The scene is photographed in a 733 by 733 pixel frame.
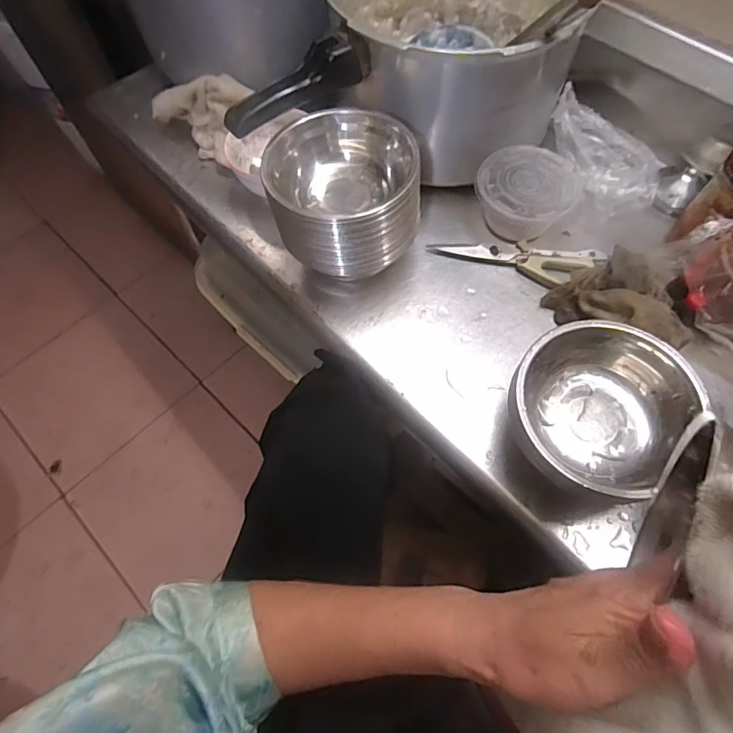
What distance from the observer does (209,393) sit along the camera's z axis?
1.221m

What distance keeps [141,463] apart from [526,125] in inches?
42.01

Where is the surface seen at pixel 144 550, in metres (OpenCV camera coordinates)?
(-0.494, 0.409, 1.077)

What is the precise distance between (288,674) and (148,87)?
744 mm

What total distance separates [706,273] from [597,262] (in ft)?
0.348

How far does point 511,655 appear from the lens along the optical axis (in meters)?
0.221

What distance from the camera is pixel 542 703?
20.8 centimetres

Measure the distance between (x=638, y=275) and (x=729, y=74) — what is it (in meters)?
0.252

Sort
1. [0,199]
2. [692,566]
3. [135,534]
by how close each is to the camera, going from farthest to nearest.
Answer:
1. [0,199]
2. [135,534]
3. [692,566]

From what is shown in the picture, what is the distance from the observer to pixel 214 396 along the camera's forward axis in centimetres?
122.0

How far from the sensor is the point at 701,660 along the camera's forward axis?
0.183 metres

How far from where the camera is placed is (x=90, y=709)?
21.9 centimetres

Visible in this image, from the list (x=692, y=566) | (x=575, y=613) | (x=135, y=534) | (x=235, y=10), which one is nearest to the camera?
(x=692, y=566)

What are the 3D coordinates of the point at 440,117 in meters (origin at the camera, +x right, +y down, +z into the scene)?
(0.084, -0.283, 0.549)

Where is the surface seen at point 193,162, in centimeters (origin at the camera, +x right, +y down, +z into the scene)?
(-23.1, -27.2, 64.5)

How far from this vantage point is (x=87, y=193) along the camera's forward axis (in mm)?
1535

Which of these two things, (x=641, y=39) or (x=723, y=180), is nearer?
(x=723, y=180)

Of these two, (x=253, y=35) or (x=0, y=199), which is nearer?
(x=253, y=35)

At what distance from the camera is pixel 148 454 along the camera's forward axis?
1.165 metres

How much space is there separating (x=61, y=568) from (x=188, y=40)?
104.1cm

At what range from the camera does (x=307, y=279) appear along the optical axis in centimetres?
56.9

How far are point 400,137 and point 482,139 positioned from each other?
0.510 feet
